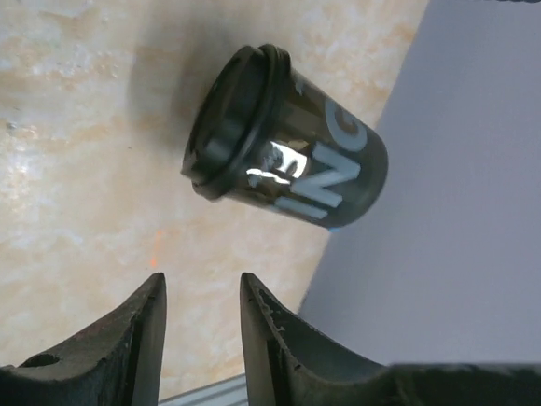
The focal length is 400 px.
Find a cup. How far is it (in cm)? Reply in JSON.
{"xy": [284, 154], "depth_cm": 20.0}
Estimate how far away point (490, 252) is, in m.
0.36
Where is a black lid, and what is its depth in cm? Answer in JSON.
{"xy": [237, 105], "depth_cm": 19.0}
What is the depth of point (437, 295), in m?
0.40
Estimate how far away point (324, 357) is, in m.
0.07
